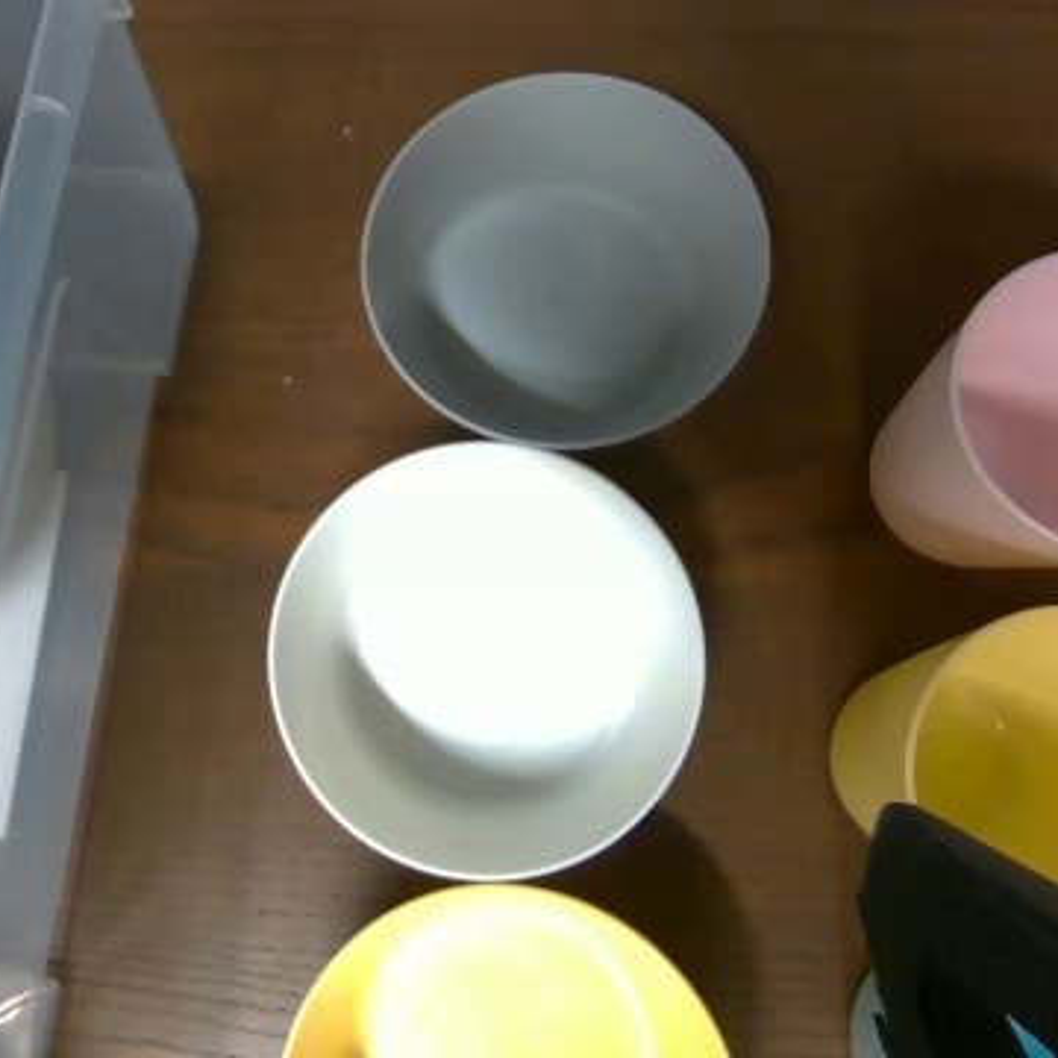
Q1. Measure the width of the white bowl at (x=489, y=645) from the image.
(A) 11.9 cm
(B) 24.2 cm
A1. (A) 11.9 cm

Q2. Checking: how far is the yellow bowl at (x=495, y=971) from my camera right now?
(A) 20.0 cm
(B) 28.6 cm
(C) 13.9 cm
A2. (B) 28.6 cm

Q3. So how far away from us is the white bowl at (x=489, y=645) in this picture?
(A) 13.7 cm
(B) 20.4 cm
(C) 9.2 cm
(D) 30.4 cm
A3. (D) 30.4 cm

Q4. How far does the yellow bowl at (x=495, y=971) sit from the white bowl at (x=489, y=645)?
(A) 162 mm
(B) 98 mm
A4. (B) 98 mm

